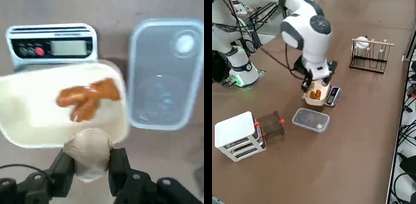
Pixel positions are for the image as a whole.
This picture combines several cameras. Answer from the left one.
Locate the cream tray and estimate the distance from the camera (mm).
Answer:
[22,113], 291 mm

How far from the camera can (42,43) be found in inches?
10.39

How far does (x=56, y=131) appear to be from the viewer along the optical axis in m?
0.282

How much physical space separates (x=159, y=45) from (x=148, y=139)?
0.185m

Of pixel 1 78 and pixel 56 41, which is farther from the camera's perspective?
pixel 56 41

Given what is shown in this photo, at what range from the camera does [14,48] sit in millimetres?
275

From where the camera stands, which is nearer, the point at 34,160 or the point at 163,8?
the point at 163,8

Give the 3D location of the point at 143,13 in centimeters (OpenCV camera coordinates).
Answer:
(6.1, -12.9, 23.8)

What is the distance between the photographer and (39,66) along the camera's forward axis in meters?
0.277

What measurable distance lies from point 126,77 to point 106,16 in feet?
0.329

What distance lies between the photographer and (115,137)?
230 mm

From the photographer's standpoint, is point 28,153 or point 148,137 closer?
point 148,137

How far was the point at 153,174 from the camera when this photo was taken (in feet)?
1.251

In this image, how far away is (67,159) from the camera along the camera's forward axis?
0.119 metres

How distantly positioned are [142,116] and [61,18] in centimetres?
22.0

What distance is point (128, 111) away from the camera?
1.028 ft

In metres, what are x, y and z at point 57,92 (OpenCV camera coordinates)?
(-0.075, -0.015, 0.279)

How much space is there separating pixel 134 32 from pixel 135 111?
140 millimetres
